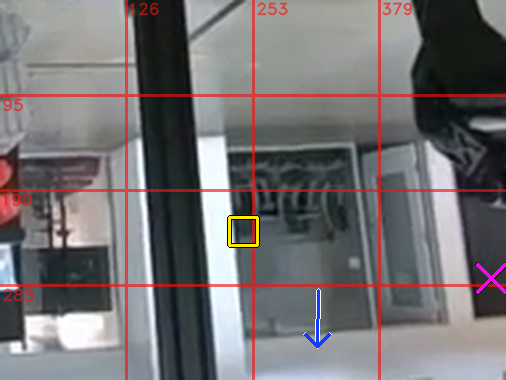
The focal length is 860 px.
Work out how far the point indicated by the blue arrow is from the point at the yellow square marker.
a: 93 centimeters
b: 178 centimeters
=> a
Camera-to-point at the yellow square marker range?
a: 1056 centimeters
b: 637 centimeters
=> b
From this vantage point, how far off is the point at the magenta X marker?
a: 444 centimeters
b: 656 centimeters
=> b
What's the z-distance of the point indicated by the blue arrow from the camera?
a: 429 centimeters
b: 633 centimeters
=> b
